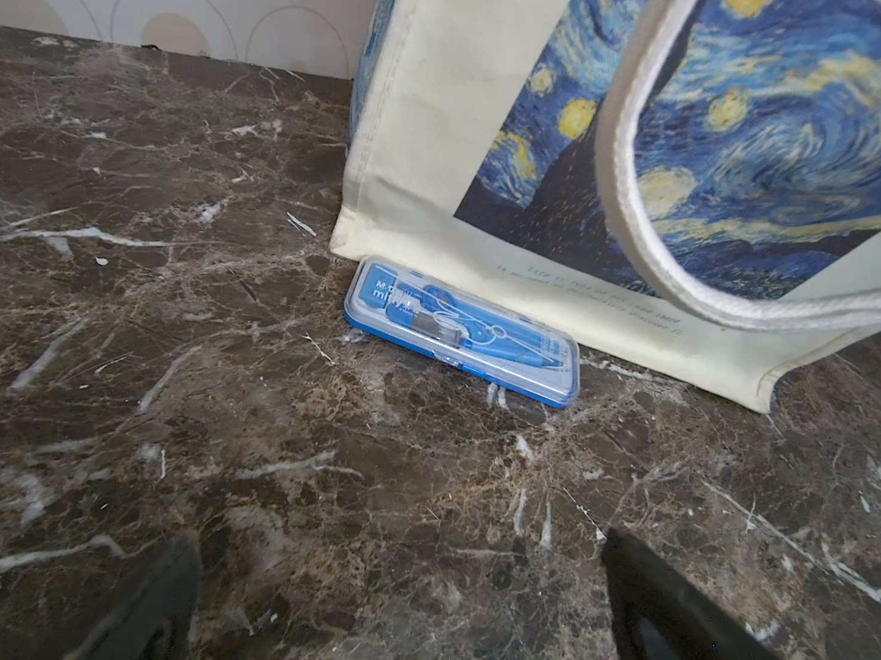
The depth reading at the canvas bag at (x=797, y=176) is 174 mm.
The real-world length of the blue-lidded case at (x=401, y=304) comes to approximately 157 mm.
